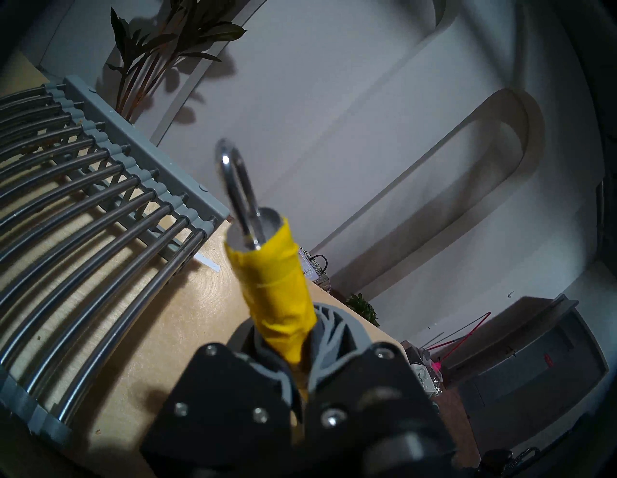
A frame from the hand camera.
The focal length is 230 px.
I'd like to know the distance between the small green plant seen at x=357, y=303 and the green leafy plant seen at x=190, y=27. 206.5 cm
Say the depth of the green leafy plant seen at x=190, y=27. 90.3 cm
